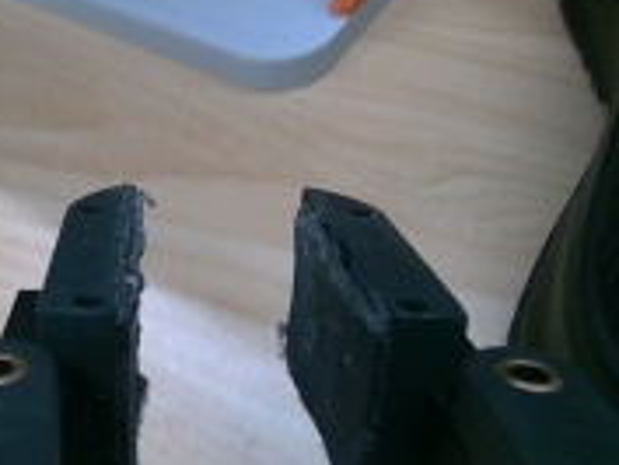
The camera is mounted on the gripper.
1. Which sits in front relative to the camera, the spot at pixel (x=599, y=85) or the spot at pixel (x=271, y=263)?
The spot at pixel (x=271, y=263)
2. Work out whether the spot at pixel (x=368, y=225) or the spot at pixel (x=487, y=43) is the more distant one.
The spot at pixel (x=487, y=43)
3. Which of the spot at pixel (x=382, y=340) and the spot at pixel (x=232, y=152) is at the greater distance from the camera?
The spot at pixel (x=232, y=152)
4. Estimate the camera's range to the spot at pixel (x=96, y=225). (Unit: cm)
8.9 cm
